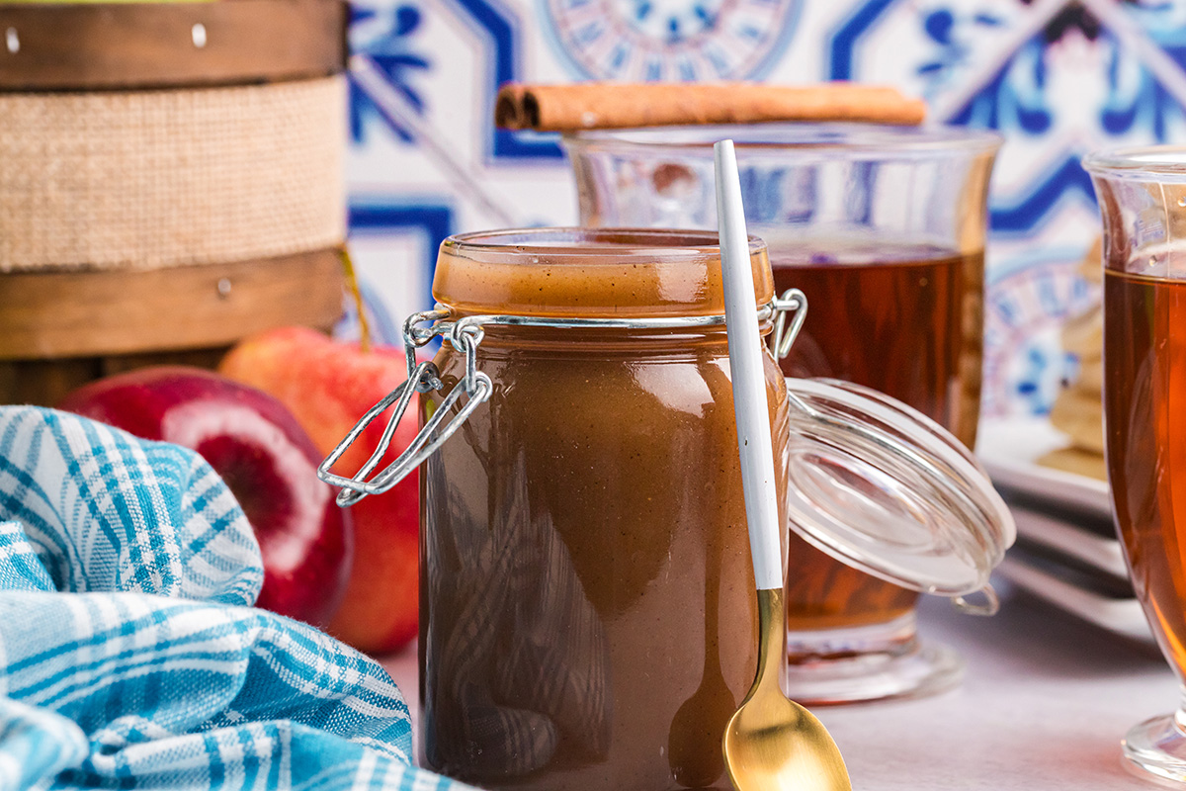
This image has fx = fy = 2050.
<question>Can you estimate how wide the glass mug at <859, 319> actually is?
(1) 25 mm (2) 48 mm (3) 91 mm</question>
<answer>3</answer>
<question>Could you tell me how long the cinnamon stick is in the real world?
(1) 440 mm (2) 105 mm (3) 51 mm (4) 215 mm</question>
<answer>2</answer>
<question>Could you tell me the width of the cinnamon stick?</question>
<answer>9 mm</answer>
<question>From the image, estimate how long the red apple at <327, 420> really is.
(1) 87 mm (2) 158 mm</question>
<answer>1</answer>
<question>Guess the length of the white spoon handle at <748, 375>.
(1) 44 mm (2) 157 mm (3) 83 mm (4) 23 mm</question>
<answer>3</answer>
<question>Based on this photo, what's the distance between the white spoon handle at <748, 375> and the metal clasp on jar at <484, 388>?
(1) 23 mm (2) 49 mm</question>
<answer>2</answer>
